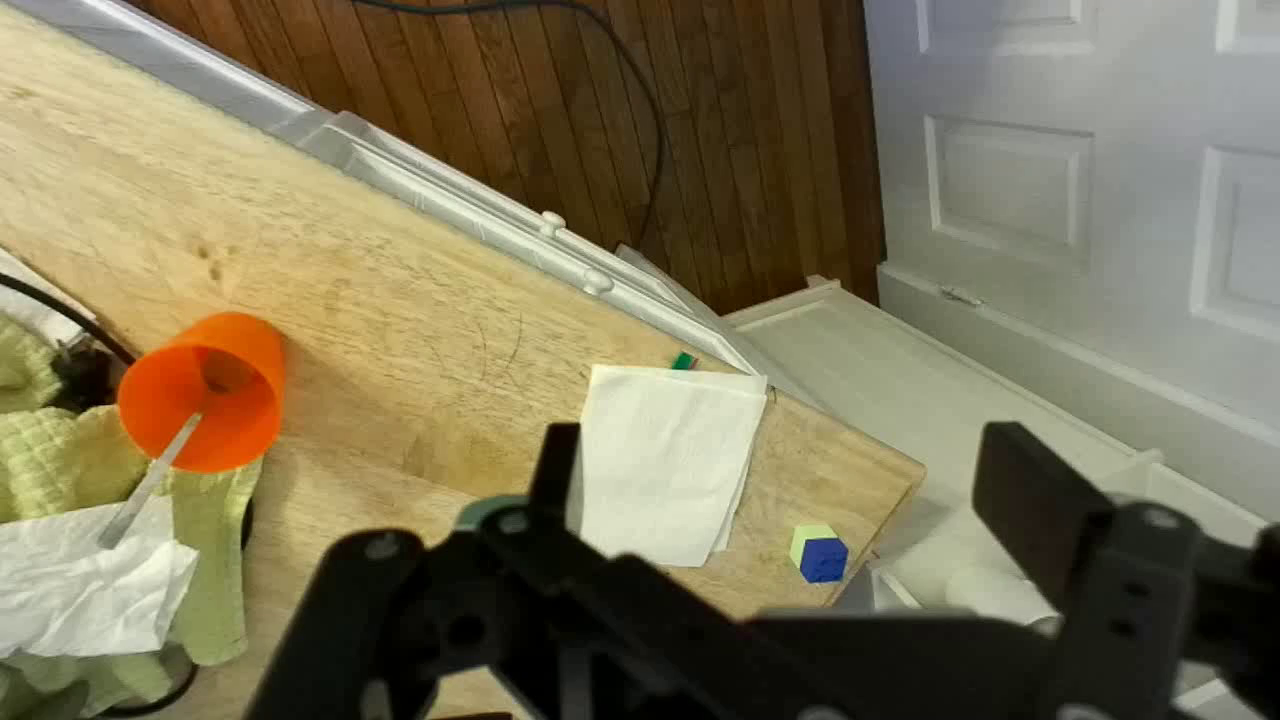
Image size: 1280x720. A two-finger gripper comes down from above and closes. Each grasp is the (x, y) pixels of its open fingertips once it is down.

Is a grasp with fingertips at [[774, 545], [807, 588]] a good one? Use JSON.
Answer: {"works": false, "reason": "slips"}

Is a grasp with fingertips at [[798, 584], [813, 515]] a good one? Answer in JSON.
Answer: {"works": true}

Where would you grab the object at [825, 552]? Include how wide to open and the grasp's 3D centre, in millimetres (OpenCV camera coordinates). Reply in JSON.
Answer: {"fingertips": [[785, 572], [842, 526]], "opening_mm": 64, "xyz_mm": [148, 162, 645]}

